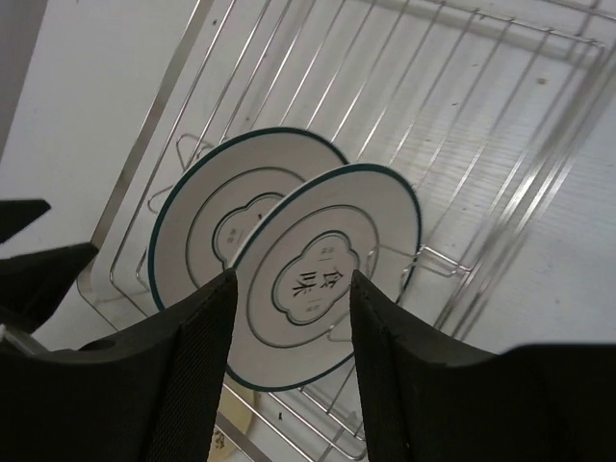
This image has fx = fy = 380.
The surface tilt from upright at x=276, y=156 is 26°.
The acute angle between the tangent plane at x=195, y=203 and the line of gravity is 11°.
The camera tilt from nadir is 24°.
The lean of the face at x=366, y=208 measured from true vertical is 22°.
